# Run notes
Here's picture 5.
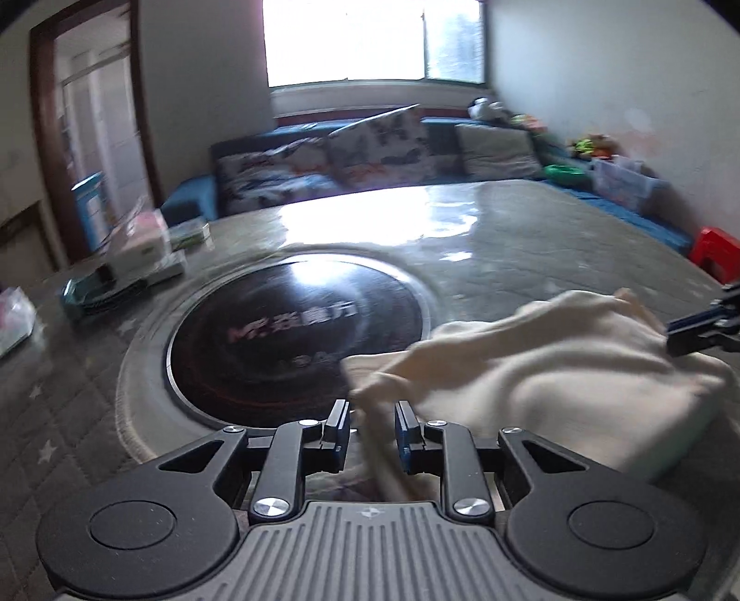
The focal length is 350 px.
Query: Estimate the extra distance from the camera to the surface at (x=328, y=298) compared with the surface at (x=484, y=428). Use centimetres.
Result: Approx. 15.6 centimeters
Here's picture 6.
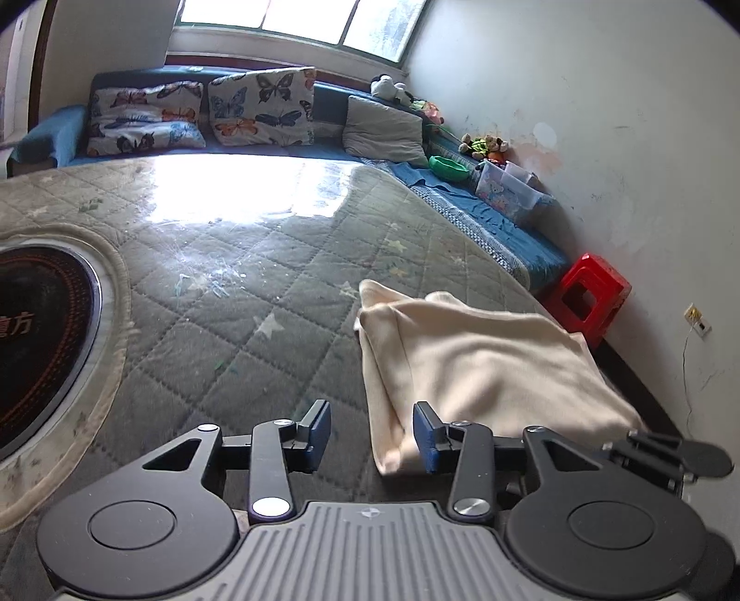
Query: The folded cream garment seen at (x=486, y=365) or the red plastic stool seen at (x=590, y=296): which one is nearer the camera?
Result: The folded cream garment
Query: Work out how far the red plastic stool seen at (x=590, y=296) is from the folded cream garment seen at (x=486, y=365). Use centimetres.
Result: Approx. 160.6 centimeters
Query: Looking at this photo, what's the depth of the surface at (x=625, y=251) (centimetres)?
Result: Approx. 150.7 centimeters
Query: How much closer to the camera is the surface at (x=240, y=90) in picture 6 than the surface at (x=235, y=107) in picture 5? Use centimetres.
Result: 21.4 centimeters
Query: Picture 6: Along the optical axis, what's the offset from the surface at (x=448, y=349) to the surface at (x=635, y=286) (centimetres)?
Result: Approx. 124.4 centimeters
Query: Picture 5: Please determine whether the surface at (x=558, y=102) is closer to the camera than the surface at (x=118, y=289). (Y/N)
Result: N
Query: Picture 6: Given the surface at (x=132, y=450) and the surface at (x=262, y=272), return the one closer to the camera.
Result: The surface at (x=132, y=450)
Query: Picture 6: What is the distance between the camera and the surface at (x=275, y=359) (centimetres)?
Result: Approx. 22.1 centimeters
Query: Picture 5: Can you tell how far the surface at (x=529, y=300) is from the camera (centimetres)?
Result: Approx. 29.2 centimeters
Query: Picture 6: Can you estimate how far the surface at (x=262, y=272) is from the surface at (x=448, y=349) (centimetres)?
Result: Approx. 16.7 centimeters
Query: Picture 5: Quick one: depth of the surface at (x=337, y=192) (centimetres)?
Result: Approx. 165.3 centimeters
